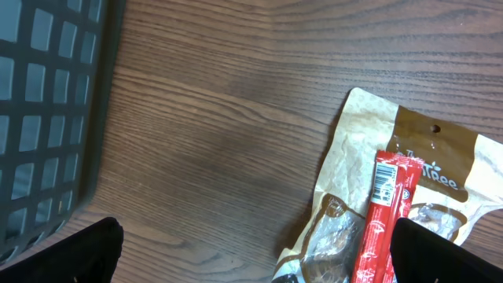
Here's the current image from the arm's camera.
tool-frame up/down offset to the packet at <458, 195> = 0.06 m down
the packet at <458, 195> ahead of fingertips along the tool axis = 0.10 m
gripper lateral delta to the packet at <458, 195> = 0.17 m to the right
